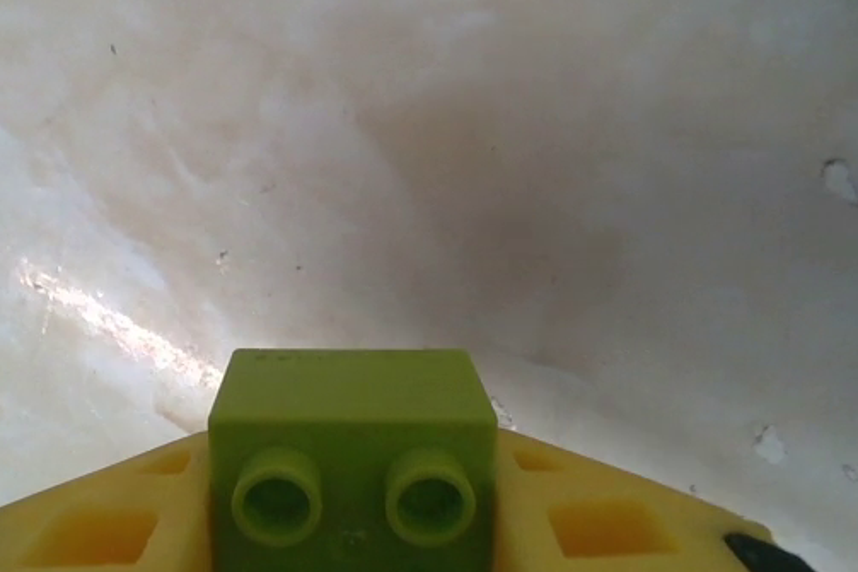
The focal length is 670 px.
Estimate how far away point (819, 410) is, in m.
0.132
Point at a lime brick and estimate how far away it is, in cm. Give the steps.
Position in the image: (350, 456)
Edges: (212, 482), (493, 482)
Apparent size = 493 − 212 = 281 px
True size ≈ 3.2 cm
Distance from the camera = focal length × true size ÷ apparent size = 670 × 3.2 ÷ 281 = 7.6 cm
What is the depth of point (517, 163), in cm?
13.5
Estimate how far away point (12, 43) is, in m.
0.145
